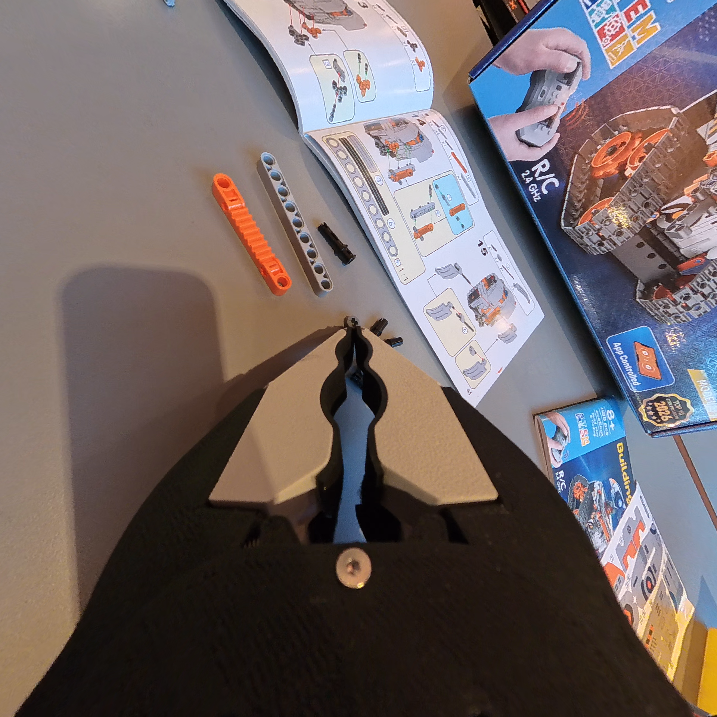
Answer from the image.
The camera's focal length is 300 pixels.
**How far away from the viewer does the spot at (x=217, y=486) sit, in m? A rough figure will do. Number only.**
0.07

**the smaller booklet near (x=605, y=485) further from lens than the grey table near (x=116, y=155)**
Yes.

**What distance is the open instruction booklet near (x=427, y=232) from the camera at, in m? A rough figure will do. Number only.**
0.19

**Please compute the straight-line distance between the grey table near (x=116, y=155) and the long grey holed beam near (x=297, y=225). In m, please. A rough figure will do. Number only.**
0.07

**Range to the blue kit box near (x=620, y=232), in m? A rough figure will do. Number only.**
0.21

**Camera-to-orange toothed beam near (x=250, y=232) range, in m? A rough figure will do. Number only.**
0.13

